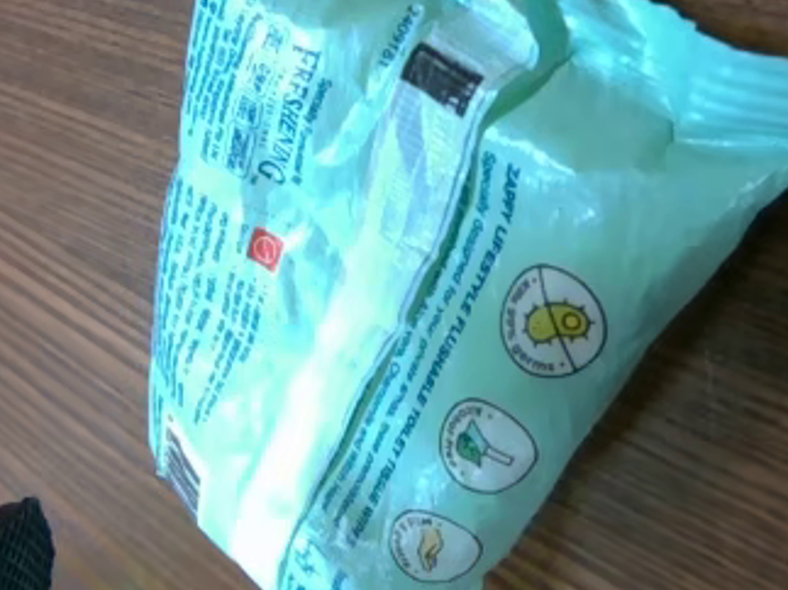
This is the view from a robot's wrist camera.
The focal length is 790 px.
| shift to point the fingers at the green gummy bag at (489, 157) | right by 7mm and up by 46mm |
